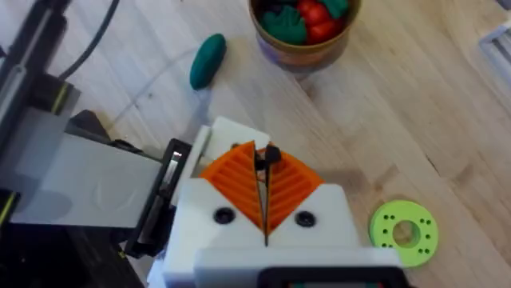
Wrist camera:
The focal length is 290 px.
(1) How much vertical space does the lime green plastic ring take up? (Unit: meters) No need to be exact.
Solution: 0.02 meters.
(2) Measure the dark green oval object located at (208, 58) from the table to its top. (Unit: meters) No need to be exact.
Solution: 0.03 meters.
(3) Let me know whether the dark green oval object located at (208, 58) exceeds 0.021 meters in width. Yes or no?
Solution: Yes.
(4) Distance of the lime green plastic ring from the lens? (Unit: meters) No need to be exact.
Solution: 0.40 meters.
